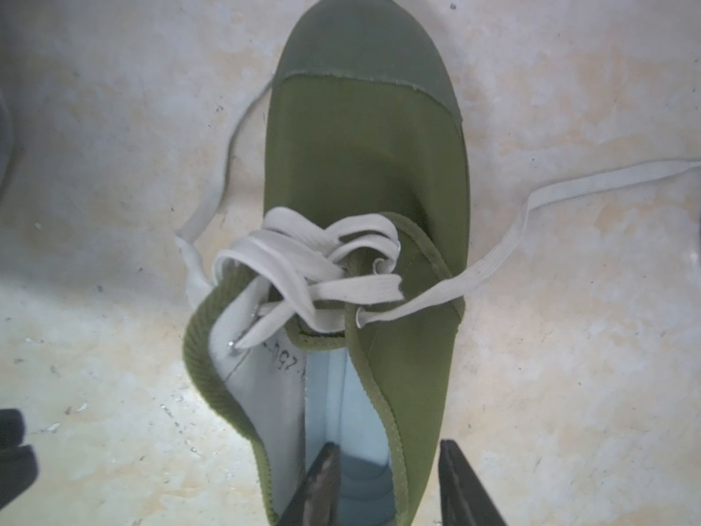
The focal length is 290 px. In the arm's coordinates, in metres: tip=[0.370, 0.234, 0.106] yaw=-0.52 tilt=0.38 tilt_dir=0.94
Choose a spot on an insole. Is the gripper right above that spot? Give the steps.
Insole: pixel (351, 433)
Spot straight below the gripper: (392, 417)
Error right in the picture: about -0.020 m
Error up in the picture: about -0.035 m
Picture right, in the arm's axes = (cos(yaw), sin(yaw)) = (cos(-0.52), sin(-0.52)) = (0.868, -0.497)
Picture up, in the arm's axes = (-sin(yaw), cos(yaw)) = (0.497, 0.868)
Move = error right * picture right + error up * picture up = -0.020 * (0.868, -0.497) + (-0.035) * (0.497, 0.868) = (-0.035, -0.020) m
Target = tip + move = (0.370, 0.234) + (-0.035, -0.020) = (0.335, 0.214) m
Length of the move = sqrt((-0.035)^2 + (-0.020)^2) = 0.040 m
Lined up (within 0.02 m)? 0.040 >= 0.02, so no
